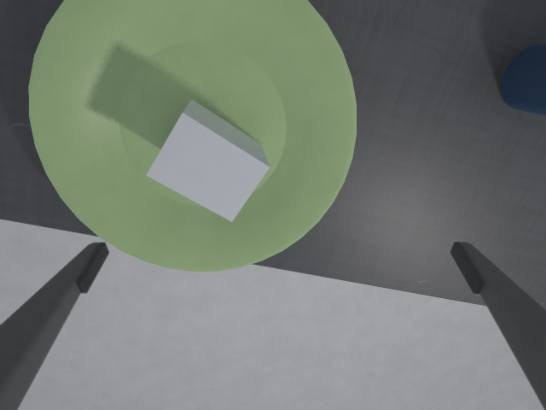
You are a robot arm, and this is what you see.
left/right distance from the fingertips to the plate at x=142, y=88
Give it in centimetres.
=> 7.6 centimeters to the left.
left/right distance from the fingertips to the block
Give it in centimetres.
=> 3.3 centimeters to the left.
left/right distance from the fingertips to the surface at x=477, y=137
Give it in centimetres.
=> 13.4 centimeters to the right.
